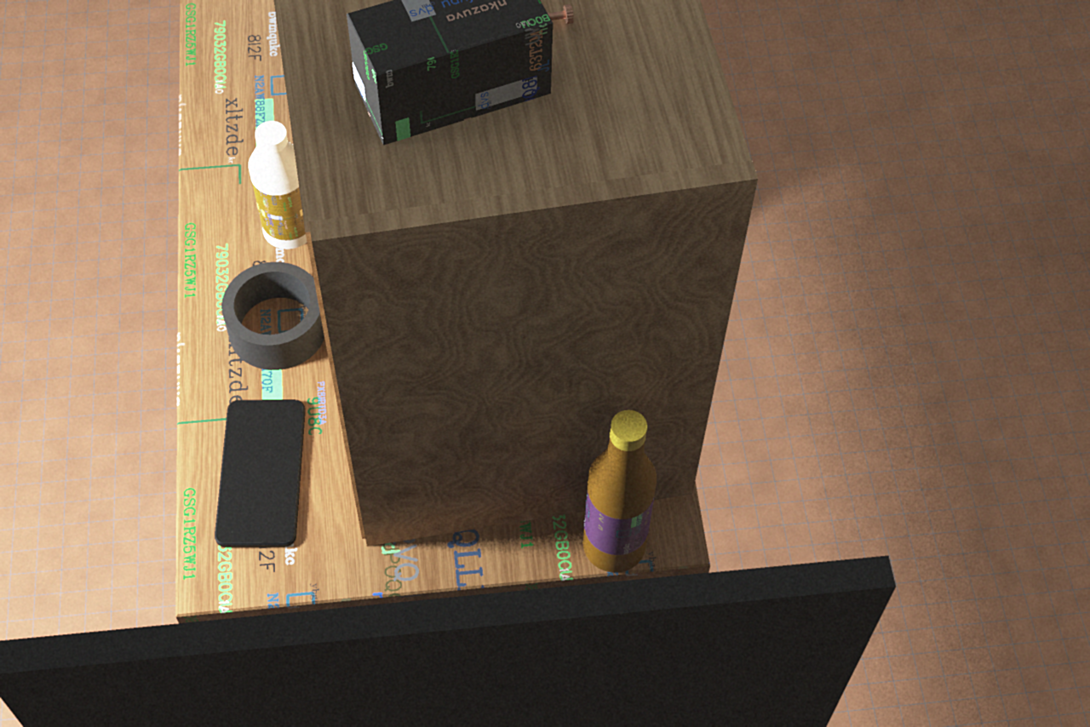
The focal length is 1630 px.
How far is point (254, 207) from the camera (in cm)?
175.5
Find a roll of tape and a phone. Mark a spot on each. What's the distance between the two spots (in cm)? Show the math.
Roll of tape: at (265, 289), depth ≈ 167.7 cm
Phone: at (261, 473), depth ≈ 157.9 cm
Difference across the image ≈ 18.4 cm
Depth difference = 167.7 - 157.9 = 9.8 cm
Total distance = √(difference across the image² + depth difference²) = √(18.4² + 9.8²) = 20.8 cm
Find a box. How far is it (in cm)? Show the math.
Position in the image: (447, 60)
Edge pixels: (355, 82), (552, 21)
Apparent size = √((552 - 355)² + (82 - 21)²) = 206 px
True size ≈ 14.9 cm
Distance = focal length × true size / apparent size = 1630 × 14.9 / 206 = 117.9 cm
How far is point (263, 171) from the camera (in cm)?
162.8
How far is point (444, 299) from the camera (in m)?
1.217
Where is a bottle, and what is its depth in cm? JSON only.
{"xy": [277, 187], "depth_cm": 163.7}
